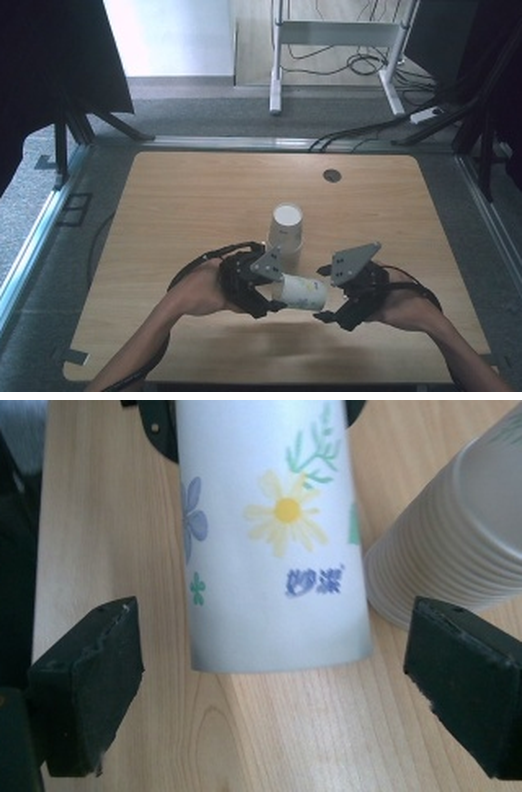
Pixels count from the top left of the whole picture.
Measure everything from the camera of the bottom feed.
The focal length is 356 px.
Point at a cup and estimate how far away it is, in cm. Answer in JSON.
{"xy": [272, 547], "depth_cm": 8.4}
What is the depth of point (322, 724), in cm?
20.6
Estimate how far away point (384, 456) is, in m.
0.288
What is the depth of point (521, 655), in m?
0.066
